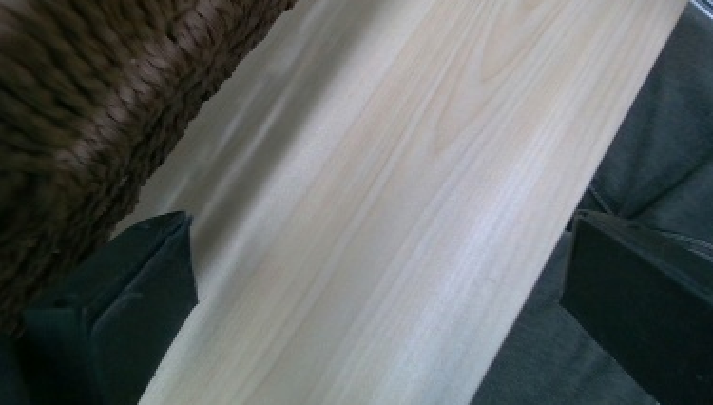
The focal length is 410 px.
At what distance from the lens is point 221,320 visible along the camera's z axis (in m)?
0.15

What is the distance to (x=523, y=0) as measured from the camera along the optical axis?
19.5 cm

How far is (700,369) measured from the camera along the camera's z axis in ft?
0.22

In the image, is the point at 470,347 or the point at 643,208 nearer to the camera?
the point at 470,347

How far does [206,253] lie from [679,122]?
0.35 m

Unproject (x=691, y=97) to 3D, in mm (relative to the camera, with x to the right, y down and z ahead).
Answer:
(252, -79, 320)

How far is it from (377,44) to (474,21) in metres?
0.05

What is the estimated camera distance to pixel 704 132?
0.32 meters

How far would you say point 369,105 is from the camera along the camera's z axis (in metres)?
0.17

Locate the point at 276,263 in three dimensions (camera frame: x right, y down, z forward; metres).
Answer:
(-0.031, 0.024, 0.160)

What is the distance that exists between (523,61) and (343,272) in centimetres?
12.8

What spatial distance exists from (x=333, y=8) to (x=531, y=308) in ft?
0.81

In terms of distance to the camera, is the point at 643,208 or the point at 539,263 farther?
the point at 643,208

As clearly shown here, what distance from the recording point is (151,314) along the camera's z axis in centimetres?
7.2

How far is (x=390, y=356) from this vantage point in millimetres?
170

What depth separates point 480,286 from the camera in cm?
18.2

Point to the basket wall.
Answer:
(57, 78)

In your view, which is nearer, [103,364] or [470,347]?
[103,364]
